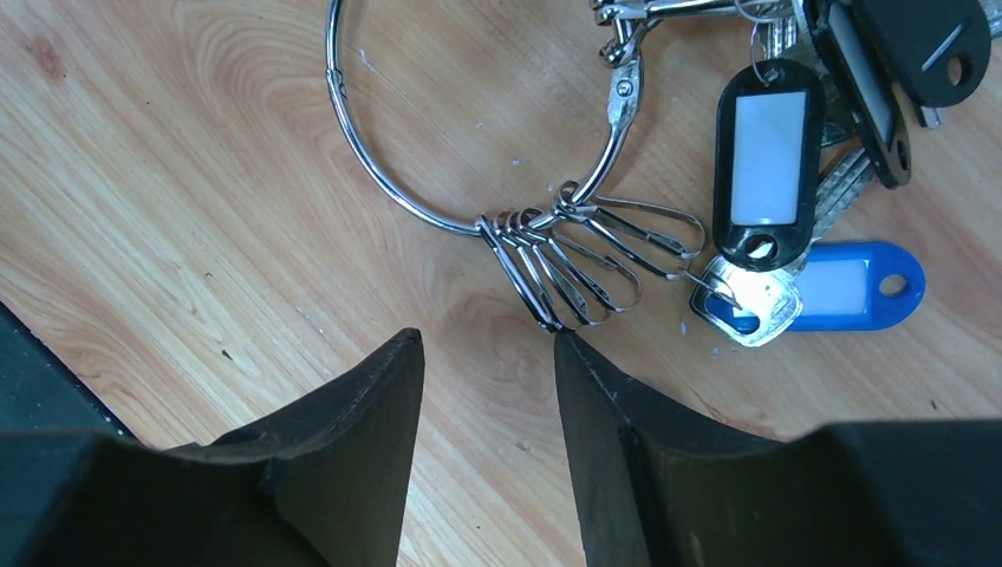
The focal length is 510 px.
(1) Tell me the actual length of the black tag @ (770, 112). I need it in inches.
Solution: 1.9 inches
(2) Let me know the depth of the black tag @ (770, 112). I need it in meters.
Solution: 0.114 meters
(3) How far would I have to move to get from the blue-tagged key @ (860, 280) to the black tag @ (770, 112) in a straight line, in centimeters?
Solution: 4.7 centimeters
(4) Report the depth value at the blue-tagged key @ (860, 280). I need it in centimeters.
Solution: 12.2 centimeters
